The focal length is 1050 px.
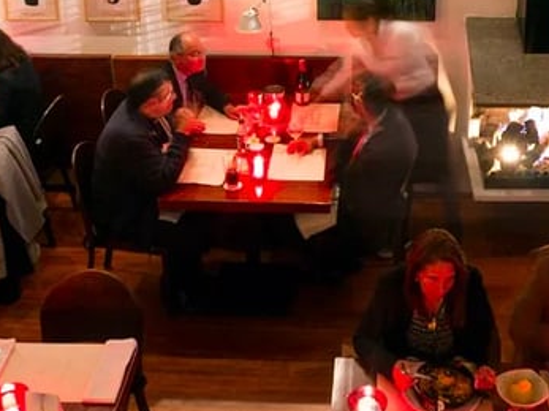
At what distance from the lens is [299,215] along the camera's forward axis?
5459 mm

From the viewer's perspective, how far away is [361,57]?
627 centimetres

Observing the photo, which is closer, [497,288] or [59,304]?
[59,304]

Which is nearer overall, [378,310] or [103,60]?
[378,310]

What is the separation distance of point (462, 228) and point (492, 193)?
3.23 ft

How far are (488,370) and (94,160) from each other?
263 centimetres

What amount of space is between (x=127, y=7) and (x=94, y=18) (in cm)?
24

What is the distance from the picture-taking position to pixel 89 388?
3765 millimetres

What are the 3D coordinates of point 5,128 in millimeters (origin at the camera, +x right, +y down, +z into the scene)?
(-1483, -427, 5898)

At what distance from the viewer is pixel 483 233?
21.9 feet

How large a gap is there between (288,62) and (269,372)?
2.24 metres

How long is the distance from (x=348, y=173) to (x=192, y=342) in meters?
1.19

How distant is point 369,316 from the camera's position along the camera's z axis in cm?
391

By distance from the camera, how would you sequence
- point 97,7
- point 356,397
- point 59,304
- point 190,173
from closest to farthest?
point 356,397
point 59,304
point 190,173
point 97,7

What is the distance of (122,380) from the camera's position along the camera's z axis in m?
3.82

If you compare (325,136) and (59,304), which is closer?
(59,304)

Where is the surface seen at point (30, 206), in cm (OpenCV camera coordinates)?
(-134, 0, 589)

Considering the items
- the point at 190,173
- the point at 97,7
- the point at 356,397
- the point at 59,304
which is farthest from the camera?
the point at 97,7

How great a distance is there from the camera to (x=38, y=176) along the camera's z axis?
6.57 meters

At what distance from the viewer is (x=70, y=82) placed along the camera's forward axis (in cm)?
699

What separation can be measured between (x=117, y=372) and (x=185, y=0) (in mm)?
3544

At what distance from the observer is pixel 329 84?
256 inches

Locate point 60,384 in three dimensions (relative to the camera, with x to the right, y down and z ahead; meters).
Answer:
(-0.75, 0.63, 3.80)
